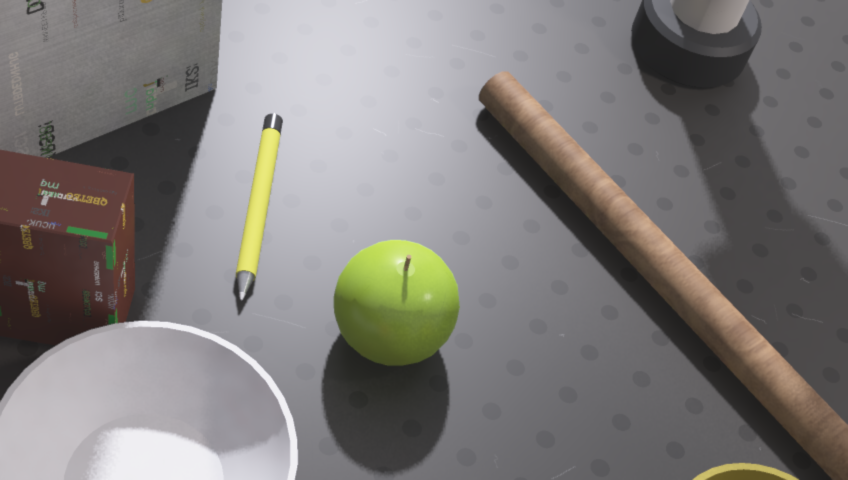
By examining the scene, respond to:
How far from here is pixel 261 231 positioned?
69.0cm

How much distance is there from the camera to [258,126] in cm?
74.5

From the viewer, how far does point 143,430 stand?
614mm

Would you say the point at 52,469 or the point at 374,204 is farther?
the point at 374,204

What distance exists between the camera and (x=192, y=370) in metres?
0.62

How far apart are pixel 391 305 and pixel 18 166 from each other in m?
0.18

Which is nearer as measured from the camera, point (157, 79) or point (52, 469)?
point (52, 469)

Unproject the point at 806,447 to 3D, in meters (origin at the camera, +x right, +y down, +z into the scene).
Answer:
(0.194, 0.105, 0.663)

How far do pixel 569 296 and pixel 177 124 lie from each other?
240 mm

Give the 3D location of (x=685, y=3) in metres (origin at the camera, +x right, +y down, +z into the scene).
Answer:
(0.161, -0.145, 0.801)

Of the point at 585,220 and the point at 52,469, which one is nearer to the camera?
the point at 52,469

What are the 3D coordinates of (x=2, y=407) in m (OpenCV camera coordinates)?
(-0.185, 0.074, 0.573)

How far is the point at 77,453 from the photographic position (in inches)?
23.66

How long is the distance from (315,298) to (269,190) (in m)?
0.07

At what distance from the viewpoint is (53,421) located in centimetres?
59.8

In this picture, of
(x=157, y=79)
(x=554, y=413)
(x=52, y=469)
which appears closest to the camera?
(x=52, y=469)

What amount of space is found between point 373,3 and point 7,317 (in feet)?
1.05

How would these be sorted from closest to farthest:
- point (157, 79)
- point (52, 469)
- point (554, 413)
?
point (52, 469), point (554, 413), point (157, 79)

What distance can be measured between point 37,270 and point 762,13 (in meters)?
0.53

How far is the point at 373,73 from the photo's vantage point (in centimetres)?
78.6

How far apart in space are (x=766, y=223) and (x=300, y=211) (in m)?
0.27

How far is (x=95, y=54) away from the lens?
0.67 metres

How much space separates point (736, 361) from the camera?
681 mm
